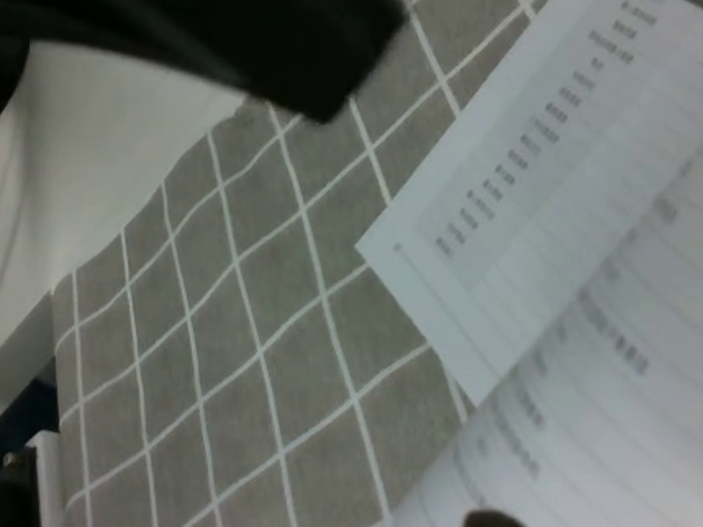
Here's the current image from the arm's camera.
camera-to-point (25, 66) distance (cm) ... 65.4
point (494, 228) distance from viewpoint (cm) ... 32.8
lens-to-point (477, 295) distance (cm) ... 32.2
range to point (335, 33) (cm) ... 15.3
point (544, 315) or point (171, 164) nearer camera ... point (544, 315)
